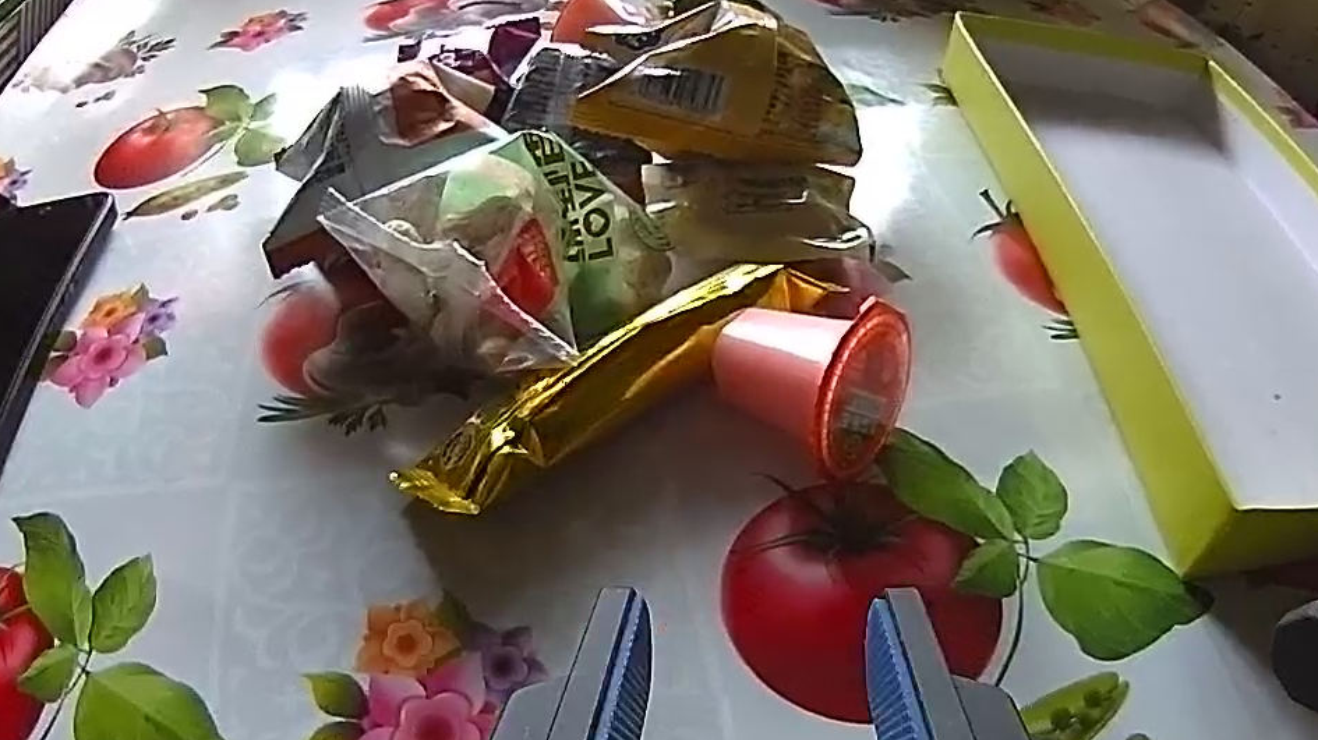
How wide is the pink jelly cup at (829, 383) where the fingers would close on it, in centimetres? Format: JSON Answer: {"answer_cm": 4.8}
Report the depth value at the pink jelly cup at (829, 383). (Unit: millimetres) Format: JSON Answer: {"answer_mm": 198}
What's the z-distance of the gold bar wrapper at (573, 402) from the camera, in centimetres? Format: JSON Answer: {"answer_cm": 21.0}
